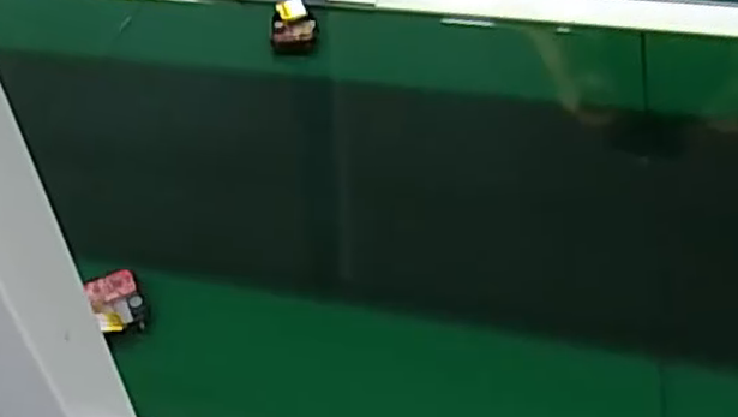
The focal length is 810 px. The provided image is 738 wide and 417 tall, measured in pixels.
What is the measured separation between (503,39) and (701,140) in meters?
0.338

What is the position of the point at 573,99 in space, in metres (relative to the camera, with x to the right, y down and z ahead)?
(0.296, -0.159, 1.215)

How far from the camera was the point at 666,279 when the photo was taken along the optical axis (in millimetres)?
1338

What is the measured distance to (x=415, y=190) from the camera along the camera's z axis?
1021 mm

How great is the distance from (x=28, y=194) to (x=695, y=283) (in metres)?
1.241

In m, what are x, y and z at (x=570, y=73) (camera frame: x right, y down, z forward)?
(0.289, -0.194, 1.201)

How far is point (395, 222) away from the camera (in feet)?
3.324

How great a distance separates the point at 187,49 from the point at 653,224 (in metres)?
0.892

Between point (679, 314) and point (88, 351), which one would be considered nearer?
point (88, 351)

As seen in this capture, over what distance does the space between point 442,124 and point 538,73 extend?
252 mm

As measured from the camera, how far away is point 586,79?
1.199m

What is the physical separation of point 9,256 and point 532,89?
3.413ft

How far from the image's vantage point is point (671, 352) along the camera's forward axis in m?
1.331

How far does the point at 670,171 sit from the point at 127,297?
1.055 metres

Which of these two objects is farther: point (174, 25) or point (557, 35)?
point (557, 35)

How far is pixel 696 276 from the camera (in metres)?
1.331

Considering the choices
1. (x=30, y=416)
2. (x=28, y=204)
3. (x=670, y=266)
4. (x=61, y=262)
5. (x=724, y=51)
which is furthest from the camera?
(x=670, y=266)

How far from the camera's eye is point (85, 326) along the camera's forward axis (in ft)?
1.075

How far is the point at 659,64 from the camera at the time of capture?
1.242 metres

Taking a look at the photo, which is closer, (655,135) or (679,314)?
(655,135)

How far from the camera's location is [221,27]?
69.0 cm

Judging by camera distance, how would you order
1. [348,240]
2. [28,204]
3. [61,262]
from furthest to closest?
[348,240], [61,262], [28,204]

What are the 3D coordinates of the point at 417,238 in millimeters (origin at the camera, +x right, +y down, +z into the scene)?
(60, 38, 1037)
